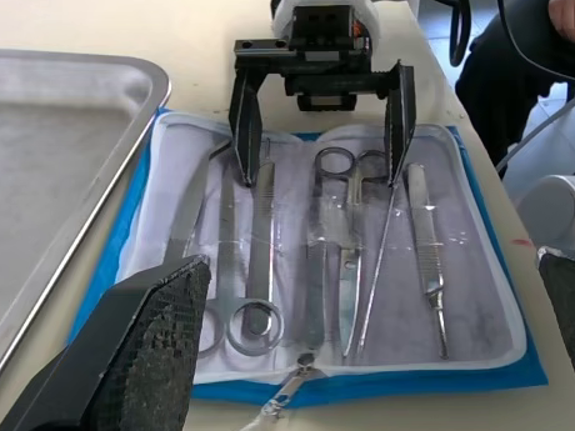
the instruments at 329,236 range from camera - 23.0 cm.
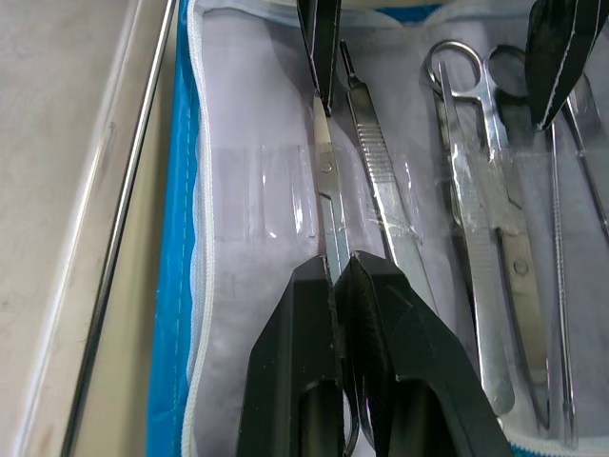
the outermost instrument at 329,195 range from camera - 11.7 cm.
